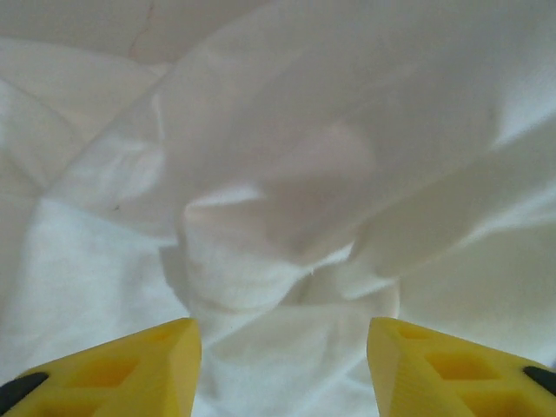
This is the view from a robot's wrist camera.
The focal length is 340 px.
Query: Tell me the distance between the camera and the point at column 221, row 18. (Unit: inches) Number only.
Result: 12.6
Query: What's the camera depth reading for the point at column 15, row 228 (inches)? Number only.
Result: 8.0
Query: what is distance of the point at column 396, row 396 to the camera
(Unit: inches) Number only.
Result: 2.9
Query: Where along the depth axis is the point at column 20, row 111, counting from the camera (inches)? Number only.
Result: 8.4
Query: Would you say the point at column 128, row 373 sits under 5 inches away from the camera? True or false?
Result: true
